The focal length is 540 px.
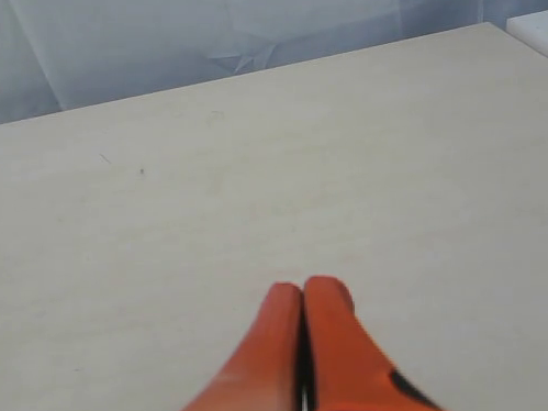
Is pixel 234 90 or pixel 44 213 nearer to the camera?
pixel 44 213

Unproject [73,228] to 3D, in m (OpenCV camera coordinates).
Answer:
(-0.169, 0.018, 0.470)

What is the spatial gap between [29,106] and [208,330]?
51.3 centimetres

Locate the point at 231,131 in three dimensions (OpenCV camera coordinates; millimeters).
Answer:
(-44, -77, 560)

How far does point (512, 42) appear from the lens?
0.623 m

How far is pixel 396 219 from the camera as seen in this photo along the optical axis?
40.7 centimetres

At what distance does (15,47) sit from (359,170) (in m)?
0.476

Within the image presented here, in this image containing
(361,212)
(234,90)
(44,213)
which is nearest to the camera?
(361,212)

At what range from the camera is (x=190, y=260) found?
0.410 meters

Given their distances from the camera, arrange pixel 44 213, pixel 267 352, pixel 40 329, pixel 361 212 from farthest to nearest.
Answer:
pixel 44 213, pixel 361 212, pixel 40 329, pixel 267 352

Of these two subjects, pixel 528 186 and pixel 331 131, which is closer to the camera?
pixel 528 186

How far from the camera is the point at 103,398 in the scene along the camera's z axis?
32.7 centimetres

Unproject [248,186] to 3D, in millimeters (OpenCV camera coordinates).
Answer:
(-22, -17, 475)

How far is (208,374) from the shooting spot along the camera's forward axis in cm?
32.7

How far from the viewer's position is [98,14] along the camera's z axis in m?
0.665

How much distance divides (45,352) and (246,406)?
33.1 centimetres

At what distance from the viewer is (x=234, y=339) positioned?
1.129ft

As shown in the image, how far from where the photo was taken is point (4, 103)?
0.723 m

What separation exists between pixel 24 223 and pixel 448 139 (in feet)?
1.253

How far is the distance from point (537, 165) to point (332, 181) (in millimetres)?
167

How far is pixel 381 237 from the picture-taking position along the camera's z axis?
39.3 centimetres

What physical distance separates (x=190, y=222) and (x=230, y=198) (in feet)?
0.132

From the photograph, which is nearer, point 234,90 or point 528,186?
point 528,186
